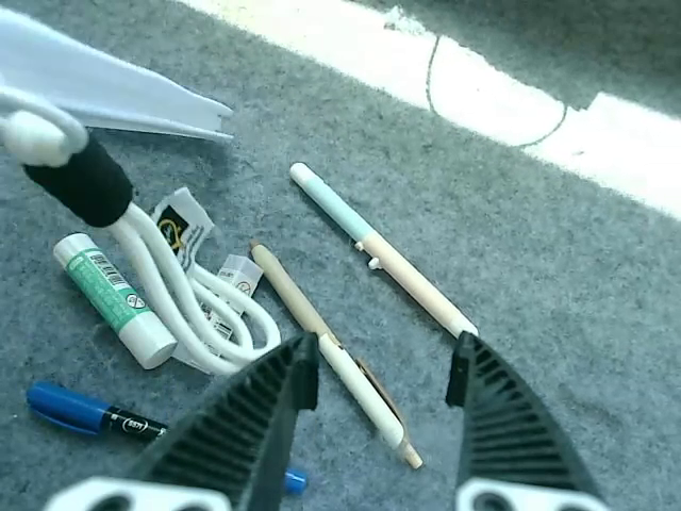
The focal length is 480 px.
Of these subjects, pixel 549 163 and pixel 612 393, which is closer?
pixel 612 393

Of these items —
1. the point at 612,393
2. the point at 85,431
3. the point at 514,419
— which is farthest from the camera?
the point at 612,393

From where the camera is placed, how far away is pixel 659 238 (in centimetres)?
28.1

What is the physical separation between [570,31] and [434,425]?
287 mm

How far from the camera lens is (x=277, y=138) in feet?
0.977

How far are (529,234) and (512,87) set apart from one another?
4.22 inches

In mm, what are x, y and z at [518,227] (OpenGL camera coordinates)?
(97, 17, -281)

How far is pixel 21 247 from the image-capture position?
26.5 cm

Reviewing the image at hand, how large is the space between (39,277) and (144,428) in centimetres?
10.5

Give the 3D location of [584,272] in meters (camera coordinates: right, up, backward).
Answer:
(0.131, -0.009, -0.272)

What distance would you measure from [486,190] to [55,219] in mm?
250

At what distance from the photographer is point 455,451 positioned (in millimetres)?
234

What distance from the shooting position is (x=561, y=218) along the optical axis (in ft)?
0.931

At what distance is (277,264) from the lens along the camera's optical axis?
0.851 ft

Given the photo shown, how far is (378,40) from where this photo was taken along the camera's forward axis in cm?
33.1

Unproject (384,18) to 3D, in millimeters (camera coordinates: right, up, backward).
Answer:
(22, 167, -339)

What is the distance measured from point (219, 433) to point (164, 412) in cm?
16.7

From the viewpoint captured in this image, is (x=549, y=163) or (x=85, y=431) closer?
(x=85, y=431)

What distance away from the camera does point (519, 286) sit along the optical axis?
10.51 inches

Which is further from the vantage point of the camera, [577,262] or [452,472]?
[577,262]

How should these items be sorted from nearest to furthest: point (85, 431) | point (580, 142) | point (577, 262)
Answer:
point (85, 431) < point (577, 262) < point (580, 142)

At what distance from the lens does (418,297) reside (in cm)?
25.5

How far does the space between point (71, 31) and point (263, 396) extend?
335 mm
